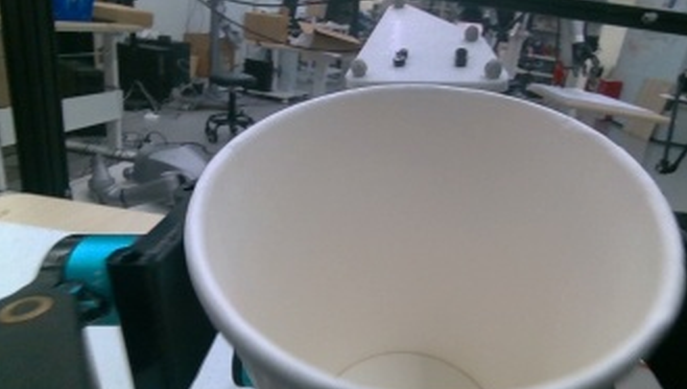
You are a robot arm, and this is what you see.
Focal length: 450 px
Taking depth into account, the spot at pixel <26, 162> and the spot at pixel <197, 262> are 139 cm apart.
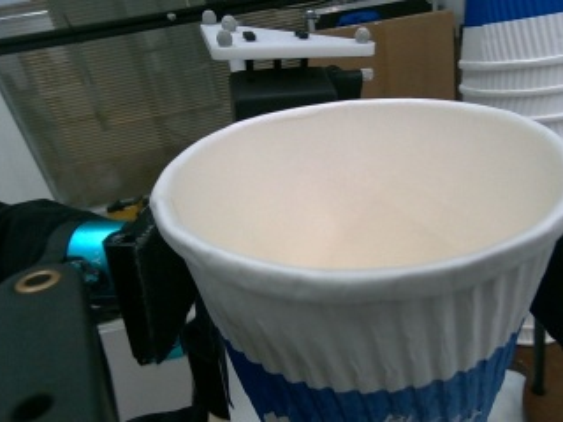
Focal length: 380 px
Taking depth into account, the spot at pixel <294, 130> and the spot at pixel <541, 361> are 22 cm apart.
